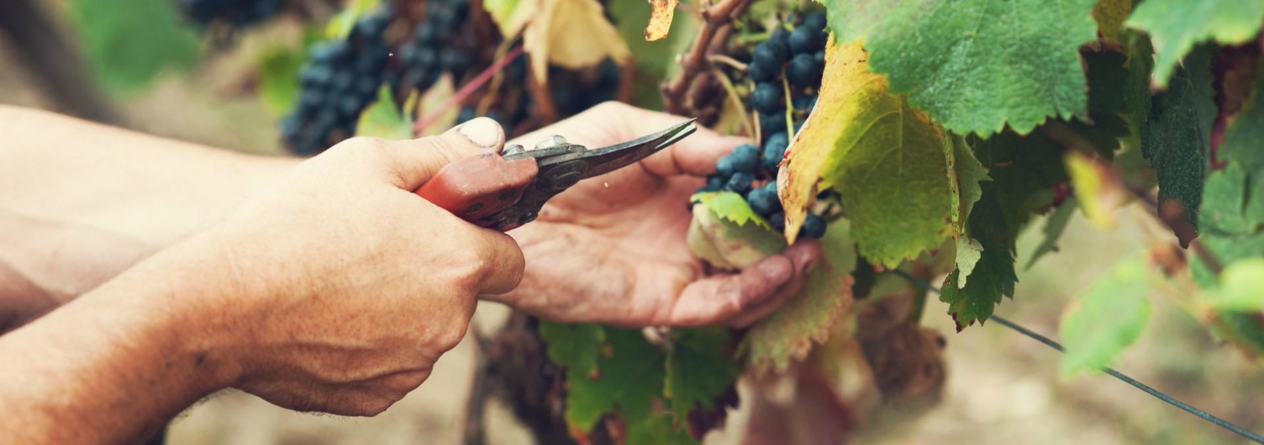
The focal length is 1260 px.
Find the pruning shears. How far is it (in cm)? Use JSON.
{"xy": [534, 175], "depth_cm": 50.9}
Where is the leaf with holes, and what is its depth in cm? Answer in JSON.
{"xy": [1002, 219], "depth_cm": 52.9}
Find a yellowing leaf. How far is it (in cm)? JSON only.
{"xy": [869, 162], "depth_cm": 53.7}
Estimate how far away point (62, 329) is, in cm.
45.7
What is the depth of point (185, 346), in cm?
46.7
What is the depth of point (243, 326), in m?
0.480
